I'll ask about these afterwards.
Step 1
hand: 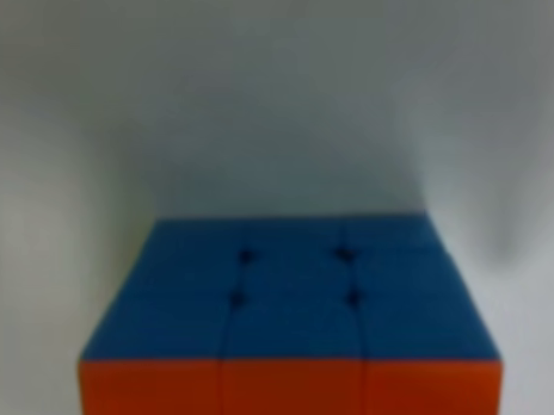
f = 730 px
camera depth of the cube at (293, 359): 10 centimeters
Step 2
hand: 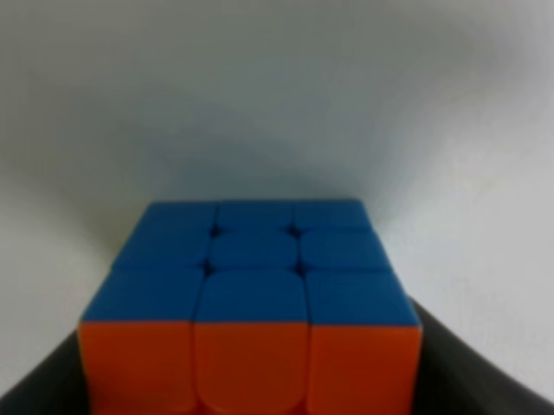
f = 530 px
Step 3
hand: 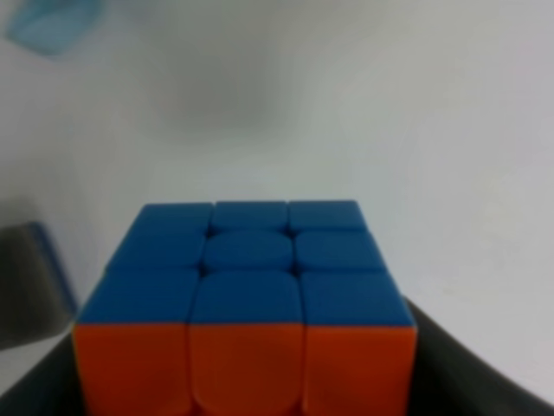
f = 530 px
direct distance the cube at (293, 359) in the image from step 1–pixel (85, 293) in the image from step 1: 7 centimeters
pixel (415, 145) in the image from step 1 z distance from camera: 14 centimeters
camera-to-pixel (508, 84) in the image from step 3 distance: 25 centimeters
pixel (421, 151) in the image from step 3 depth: 25 centimeters
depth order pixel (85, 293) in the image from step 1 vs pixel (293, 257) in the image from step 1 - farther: pixel (85, 293) in the image from step 1
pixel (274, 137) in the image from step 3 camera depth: 25 centimeters
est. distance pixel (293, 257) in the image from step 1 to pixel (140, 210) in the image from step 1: 3 centimeters
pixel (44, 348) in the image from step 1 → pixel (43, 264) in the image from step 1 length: 2 centimeters
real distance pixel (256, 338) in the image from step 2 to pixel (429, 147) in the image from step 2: 7 centimeters
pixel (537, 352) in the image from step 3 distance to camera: 27 centimeters
